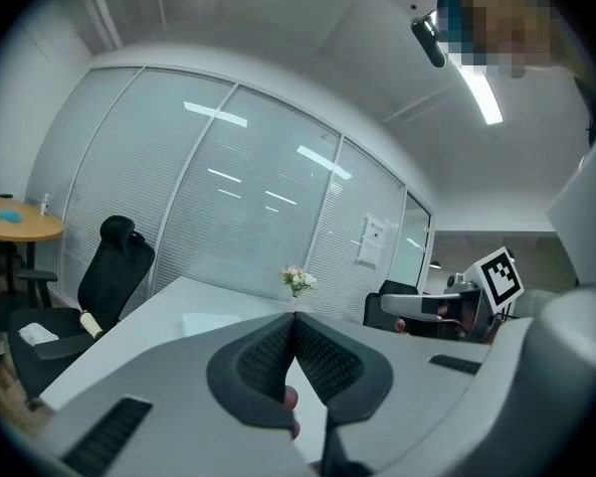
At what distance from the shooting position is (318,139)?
127.5 centimetres

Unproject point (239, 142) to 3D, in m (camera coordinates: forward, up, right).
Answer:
(1.031, 0.752, -0.453)

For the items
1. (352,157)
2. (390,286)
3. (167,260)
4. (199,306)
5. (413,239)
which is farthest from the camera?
(413,239)

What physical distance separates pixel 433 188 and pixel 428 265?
1357 millimetres

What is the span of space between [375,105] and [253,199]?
6.964ft

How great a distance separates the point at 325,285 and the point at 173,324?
1175mm

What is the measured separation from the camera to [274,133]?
112.6cm

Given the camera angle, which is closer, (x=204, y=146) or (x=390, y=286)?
(x=204, y=146)

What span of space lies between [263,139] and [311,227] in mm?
836

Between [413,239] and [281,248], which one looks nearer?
[281,248]

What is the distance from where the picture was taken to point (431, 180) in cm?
211.7

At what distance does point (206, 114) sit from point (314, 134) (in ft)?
3.118

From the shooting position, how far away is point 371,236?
60.55 inches

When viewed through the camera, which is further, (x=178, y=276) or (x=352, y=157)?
(x=352, y=157)

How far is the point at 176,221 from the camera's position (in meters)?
0.902

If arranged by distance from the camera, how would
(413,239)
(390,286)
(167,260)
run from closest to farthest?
(167,260) < (390,286) < (413,239)

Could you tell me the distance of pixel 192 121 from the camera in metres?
0.871

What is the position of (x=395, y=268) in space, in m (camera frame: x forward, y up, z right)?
(1.774, -0.385, 1.262)

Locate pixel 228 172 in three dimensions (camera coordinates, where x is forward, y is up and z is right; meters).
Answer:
(1.019, 0.490, -0.513)

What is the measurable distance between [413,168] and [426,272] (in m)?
1.694

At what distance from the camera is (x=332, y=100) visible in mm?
1323

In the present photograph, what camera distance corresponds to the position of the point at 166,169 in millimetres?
839

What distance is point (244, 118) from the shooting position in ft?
3.367
